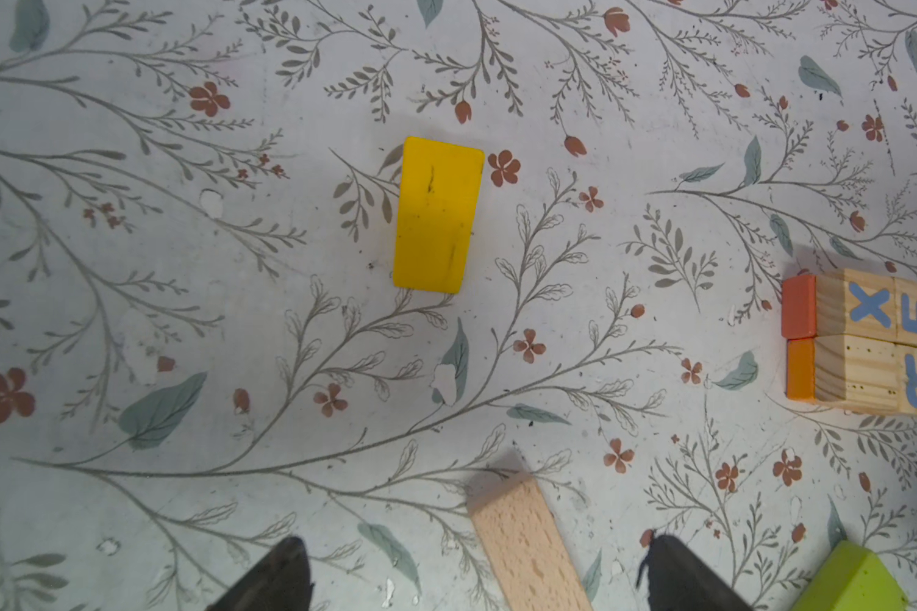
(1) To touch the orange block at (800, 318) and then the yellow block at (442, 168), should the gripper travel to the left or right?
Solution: left
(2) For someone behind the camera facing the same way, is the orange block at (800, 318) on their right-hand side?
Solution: yes
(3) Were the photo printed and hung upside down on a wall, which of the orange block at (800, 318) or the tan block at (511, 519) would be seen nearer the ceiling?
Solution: the tan block
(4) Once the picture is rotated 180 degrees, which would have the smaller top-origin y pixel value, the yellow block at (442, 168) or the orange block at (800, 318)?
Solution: the orange block
